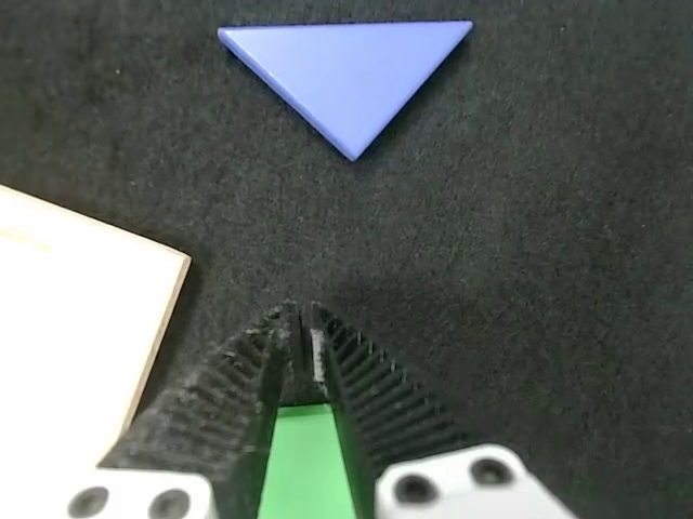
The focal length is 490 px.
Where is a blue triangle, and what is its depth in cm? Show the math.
Pixel: (349, 77)
Edges: (345, 24), (349, 159)
Span in pixels = sqrt((349 - 345)^2 + (159 - 24)^2) = 135 px
Actual span: about 3.5 cm
Distance from the camera = focal length * actual span / span in pixels = 490 * 3.5 / 135 = 12.7 cm
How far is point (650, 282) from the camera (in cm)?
14.9
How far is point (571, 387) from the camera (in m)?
0.148
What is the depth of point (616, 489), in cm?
15.1
